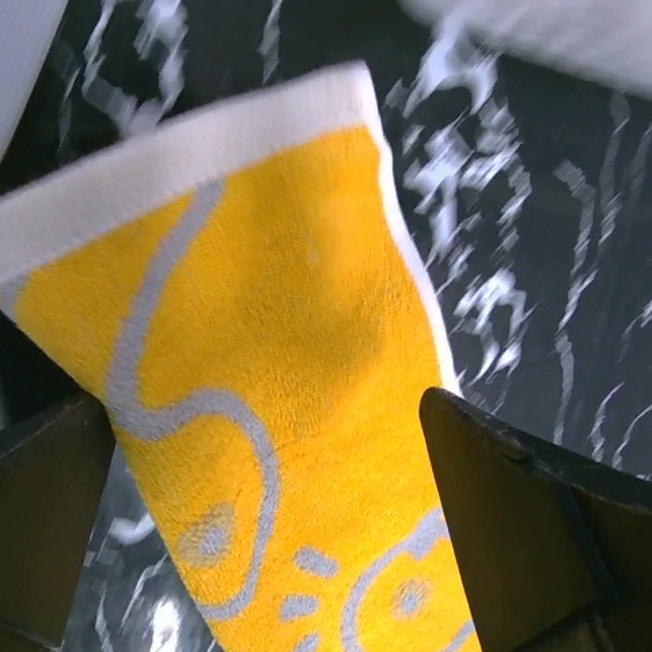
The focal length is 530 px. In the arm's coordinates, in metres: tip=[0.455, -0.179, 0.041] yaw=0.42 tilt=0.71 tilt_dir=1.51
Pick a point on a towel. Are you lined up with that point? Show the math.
Towel: pixel (222, 275)
Where the gripper would land, going straight down: (266, 396)
Error right in the picture ≈ -0.012 m
Error up in the picture ≈ 0.035 m
Picture right, in the arm's axes = (cos(yaw), sin(yaw)) = (cos(0.42), sin(0.42)) = (0.913, 0.408)
Picture up, in the arm's axes = (-sin(yaw), cos(yaw)) = (-0.408, 0.913)
Move = error right × picture right + error up × picture up = -0.012 × (0.913, 0.408) + 0.035 × (-0.408, 0.913) = (-0.025, 0.027) m
Goal = tip + move = (0.455, -0.179) + (-0.025, 0.027) = (0.430, -0.152) m
Length of the move = √((-0.025)² + 0.027²) = 0.037 m
Lined up (within 0.02 m)? 0.037 ≥ 0.02, so no
